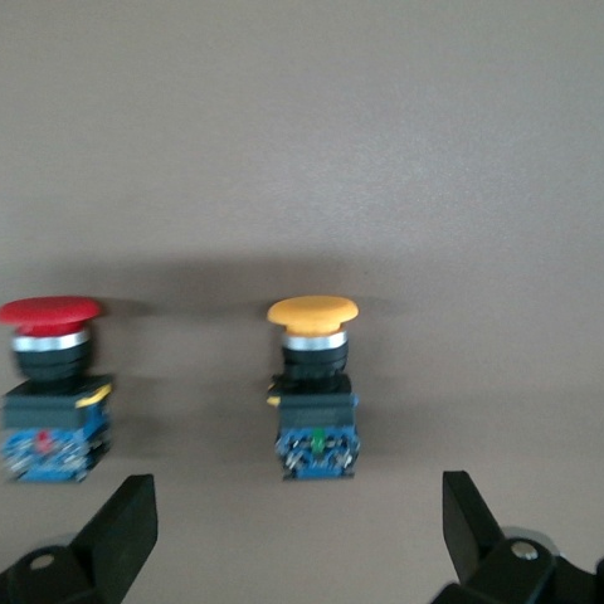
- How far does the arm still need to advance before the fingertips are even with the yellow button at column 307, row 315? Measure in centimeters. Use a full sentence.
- The approach-axis offset between the TCP and the yellow button at column 307, row 315 is 5.5 centimeters.
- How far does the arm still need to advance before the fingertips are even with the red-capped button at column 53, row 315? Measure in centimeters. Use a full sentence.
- The approach-axis offset between the TCP and the red-capped button at column 53, row 315 is 4.7 centimeters.
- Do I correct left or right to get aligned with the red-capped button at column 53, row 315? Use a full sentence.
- The lateral correction needed for the red-capped button at column 53, row 315 is to the left.
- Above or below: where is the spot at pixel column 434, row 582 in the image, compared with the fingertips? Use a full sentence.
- In the image, the spot at pixel column 434, row 582 is below the fingertips.
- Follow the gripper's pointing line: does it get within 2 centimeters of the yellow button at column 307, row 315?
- no
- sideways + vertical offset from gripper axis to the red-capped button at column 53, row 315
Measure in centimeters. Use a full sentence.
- The sideways and vertical offset from the gripper's axis to the red-capped button at column 53, row 315 is 10.6 centimeters left and 5.0 centimeters up.
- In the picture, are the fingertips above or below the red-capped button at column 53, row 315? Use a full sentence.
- In the picture, the fingertips are below the red-capped button at column 53, row 315.
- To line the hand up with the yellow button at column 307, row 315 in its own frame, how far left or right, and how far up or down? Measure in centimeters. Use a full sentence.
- In the end effector's frame, pointing the fingers straight at the yellow button at column 307, row 315 calls for a shift of 0.1 centimeters right and 4.9 centimeters up.
